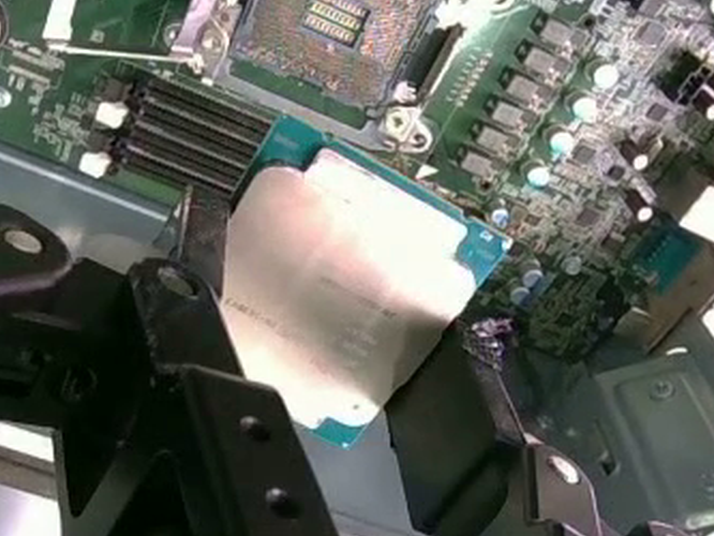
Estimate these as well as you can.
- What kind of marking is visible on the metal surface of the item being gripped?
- Faint printed or engraved text
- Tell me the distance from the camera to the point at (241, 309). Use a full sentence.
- The distance from the camera to the point at (241, 309) is 142 millimeters.
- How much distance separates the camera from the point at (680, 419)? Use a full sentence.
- The point at (680, 419) sits 291 millimeters from the camera.
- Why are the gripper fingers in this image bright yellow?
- The gripper fingers are not yellow; they are black.
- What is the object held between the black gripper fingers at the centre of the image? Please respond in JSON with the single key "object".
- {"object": "CPU"}
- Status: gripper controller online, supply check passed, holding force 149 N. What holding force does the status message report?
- 149 N
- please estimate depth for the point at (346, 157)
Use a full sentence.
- The range from the camera to the point at (346, 157) is 144 millimeters.
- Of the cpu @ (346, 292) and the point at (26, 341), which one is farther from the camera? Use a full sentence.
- Comparing how far the point at (26, 341) and the cpu @ (346, 292) are from the camera, the farther is the cpu @ (346, 292).
